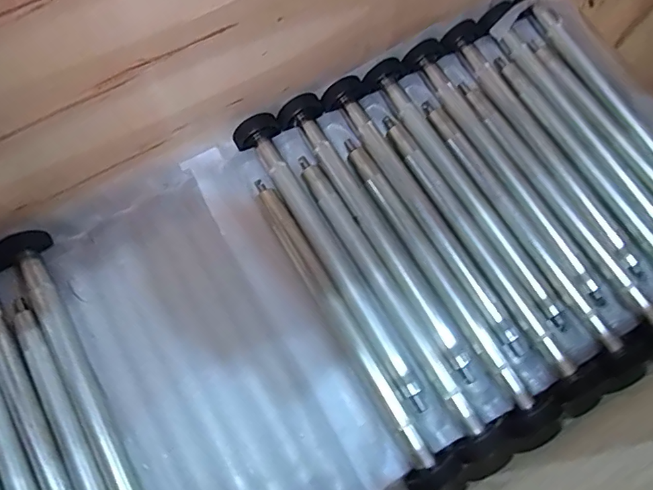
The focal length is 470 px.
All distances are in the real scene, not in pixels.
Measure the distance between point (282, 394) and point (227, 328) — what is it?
0.113 metres

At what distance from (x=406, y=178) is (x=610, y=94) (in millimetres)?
344

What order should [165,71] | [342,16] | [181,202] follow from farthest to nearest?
[181,202]
[342,16]
[165,71]

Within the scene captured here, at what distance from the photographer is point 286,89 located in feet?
2.192

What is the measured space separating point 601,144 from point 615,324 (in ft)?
0.872

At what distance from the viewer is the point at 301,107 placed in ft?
2.249

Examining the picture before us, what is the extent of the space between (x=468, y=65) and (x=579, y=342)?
1.428ft

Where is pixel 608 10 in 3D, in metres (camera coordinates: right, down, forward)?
(0.414, -0.344, 0.696)

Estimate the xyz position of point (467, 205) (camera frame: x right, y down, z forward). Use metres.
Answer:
(0.197, -0.055, 0.662)

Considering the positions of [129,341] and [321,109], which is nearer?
[129,341]

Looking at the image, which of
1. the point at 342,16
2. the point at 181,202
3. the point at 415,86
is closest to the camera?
the point at 342,16

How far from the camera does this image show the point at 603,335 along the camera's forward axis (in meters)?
0.615

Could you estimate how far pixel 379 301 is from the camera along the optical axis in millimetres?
620

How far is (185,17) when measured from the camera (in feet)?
1.564

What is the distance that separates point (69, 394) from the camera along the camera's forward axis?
22.65 inches

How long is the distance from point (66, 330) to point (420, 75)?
2.002 ft

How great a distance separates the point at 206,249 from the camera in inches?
25.62

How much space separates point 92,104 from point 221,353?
1.094 feet

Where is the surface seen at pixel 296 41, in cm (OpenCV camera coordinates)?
(-3.7, -25.4, 59.2)

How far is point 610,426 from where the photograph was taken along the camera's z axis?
524 mm

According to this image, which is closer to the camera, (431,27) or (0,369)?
(0,369)

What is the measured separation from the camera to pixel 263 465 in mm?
574
